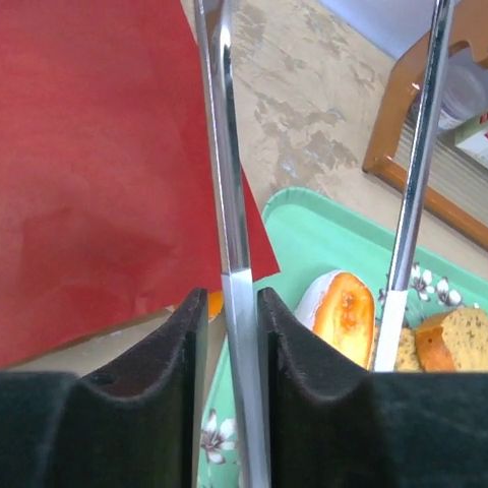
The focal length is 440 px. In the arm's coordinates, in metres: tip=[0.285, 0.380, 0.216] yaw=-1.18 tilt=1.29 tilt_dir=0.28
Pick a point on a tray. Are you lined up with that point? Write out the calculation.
Tray: pixel (319, 234)
Going straight down, the gripper lands at: (154, 350)
Offset right in the picture ≈ 0.164 m
Offset up in the picture ≈ 0.128 m
Picture right, in the arm's axes = (cos(yaw), sin(yaw)) = (cos(-1.18), sin(-1.18)) = (0.381, -0.925)
Picture up, in the arm's axes = (-sin(yaw), cos(yaw)) = (0.925, 0.381)
Move = offset right · picture right + offset up · picture up = 0.164 · (0.381, -0.925) + 0.128 · (0.925, 0.381) = (0.181, -0.103) m
Target = tip + move = (0.285, 0.380) + (0.181, -0.103) = (0.466, 0.277) m
Distance to move = √(0.181² + (-0.103)²) = 0.208 m
Lined up (within 0.02 m)? 0.208 ≥ 0.02, so no
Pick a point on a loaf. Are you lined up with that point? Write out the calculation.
Loaf: pixel (458, 345)
Going straight down, the gripper lands at: (154, 350)
Offset right in the picture ≈ 0.278 m
Offset up in the picture ≈ 0.024 m
Picture right, in the arm's axes = (cos(yaw), sin(yaw)) = (cos(-1.18), sin(-1.18)) = (0.381, -0.925)
Picture up, in the arm's axes = (-sin(yaw), cos(yaw)) = (0.925, 0.381)
Move = offset right · picture right + offset up · picture up = 0.278 · (0.381, -0.925) + 0.024 · (0.925, 0.381) = (0.128, -0.248) m
Target = tip + move = (0.285, 0.380) + (0.128, -0.248) = (0.413, 0.132) m
Distance to move = √(0.128² + (-0.248)²) = 0.279 m
Lined up (within 0.02 m)? 0.279 ≥ 0.02, so no
